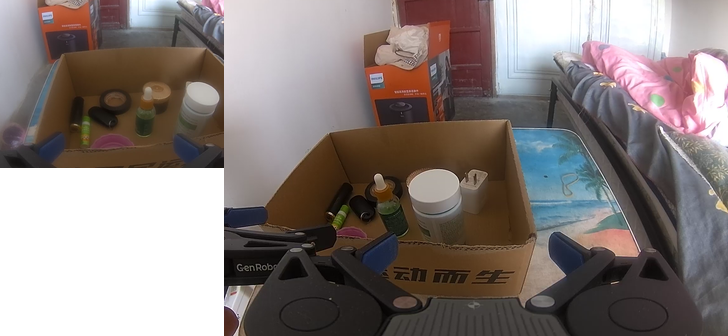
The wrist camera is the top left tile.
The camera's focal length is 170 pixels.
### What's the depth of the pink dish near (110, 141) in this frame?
roughly 10.3 inches

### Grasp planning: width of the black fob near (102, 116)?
roughly 1.1 inches

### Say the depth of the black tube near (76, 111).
roughly 12.4 inches

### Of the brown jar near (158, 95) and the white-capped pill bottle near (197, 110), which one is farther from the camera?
the brown jar

